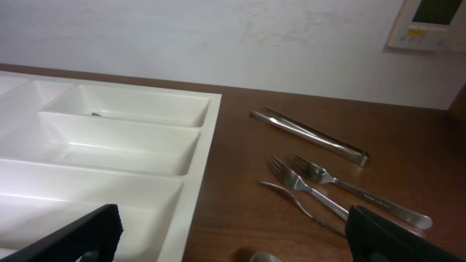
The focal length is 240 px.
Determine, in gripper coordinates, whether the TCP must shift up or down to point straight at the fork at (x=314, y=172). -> Down.
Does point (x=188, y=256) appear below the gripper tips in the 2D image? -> Yes.
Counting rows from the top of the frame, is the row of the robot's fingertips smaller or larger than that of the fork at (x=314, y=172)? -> Larger.
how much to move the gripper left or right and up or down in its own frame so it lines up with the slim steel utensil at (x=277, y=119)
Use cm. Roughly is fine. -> Right 9 centimeters and down 11 centimeters.
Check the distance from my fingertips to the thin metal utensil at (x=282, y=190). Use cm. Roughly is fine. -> Roughly 24 centimeters.
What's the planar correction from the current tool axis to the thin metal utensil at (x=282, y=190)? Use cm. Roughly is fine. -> Right 7 centimeters and down 14 centimeters.
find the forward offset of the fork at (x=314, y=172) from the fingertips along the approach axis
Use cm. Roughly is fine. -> Roughly 22 centimeters.
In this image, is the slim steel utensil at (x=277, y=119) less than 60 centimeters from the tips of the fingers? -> Yes.
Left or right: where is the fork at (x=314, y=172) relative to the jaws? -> Right.
